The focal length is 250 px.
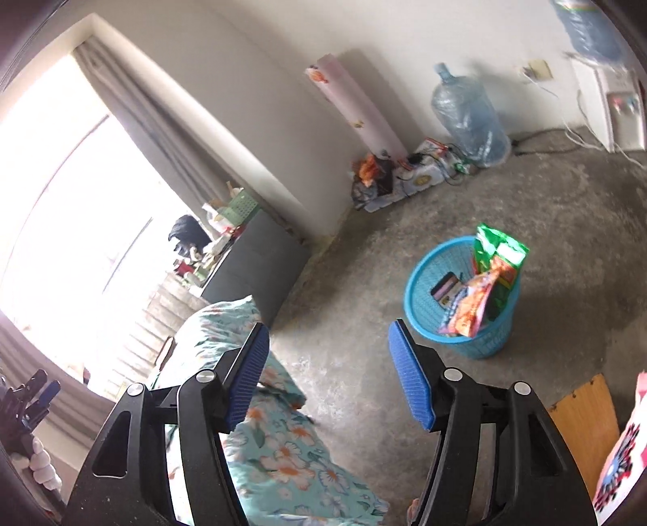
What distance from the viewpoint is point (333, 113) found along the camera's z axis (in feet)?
4.472

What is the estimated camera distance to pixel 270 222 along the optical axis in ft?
4.282

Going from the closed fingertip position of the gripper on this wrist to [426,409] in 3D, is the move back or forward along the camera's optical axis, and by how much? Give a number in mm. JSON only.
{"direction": "back", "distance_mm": 63}

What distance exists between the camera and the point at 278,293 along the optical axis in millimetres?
1330

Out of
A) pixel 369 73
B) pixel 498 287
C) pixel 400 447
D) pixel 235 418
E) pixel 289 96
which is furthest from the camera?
pixel 289 96

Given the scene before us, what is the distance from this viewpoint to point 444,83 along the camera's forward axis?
0.756m

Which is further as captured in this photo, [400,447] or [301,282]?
[301,282]

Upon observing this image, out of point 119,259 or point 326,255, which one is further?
point 119,259

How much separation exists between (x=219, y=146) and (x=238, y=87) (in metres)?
0.359

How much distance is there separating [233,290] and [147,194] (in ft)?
6.091

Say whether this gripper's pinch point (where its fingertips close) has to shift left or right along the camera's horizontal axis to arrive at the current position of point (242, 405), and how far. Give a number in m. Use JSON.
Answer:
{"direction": "left", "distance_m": 0.032}

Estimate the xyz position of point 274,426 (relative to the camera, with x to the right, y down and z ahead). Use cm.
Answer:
(-8.2, 23.4, 30.3)

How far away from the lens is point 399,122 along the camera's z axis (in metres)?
1.196

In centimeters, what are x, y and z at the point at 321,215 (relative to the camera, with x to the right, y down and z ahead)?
(-5.2, -28.2, 138.5)

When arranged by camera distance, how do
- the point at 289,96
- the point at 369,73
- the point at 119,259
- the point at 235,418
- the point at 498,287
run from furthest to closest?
the point at 119,259 → the point at 289,96 → the point at 369,73 → the point at 498,287 → the point at 235,418

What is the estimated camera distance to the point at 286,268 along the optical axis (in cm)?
136.4

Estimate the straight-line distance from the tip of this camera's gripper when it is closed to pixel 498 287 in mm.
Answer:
412

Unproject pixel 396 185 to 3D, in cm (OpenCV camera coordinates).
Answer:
(31.9, -38.8, 113.7)

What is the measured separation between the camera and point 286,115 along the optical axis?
4.009ft

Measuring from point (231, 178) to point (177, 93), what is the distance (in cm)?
65.3

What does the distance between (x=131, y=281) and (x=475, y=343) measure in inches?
102.32

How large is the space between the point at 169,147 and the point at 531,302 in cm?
181.5

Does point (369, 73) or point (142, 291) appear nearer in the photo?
point (369, 73)

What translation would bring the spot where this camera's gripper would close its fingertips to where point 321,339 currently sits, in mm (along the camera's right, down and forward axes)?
(-38, 257, 838)

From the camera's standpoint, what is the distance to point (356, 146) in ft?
4.961

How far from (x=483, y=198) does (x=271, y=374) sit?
93.6cm

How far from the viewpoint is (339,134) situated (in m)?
1.443
